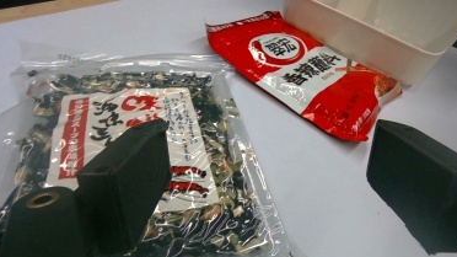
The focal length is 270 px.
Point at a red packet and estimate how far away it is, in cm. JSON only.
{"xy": [329, 89], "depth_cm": 28.1}
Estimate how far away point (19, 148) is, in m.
0.17
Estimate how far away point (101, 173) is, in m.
0.07
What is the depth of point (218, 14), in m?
0.39
